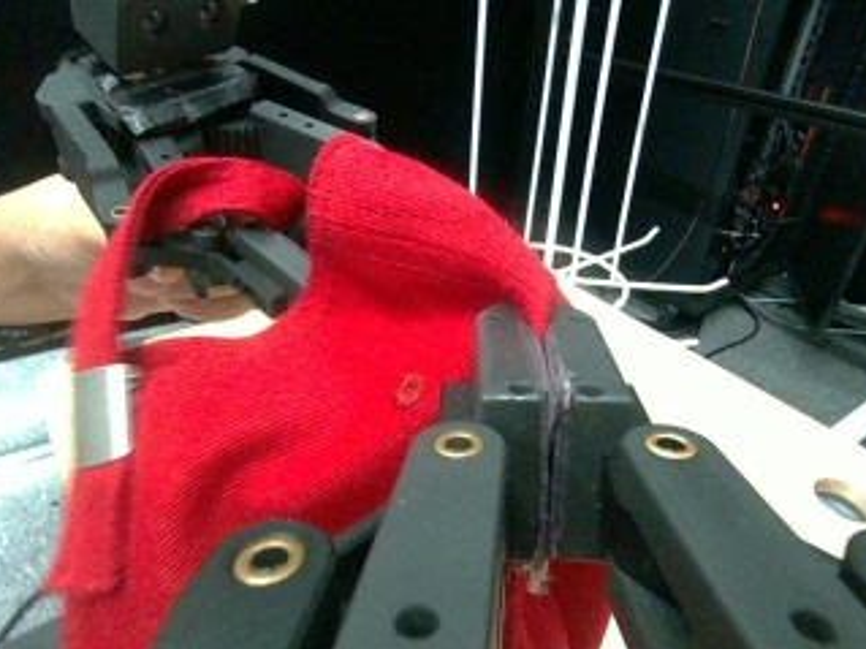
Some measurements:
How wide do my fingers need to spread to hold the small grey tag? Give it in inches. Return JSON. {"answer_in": 0.4}
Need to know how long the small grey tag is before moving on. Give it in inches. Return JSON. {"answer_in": 0.8}
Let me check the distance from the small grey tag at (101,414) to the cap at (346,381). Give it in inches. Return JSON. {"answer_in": 2.0}
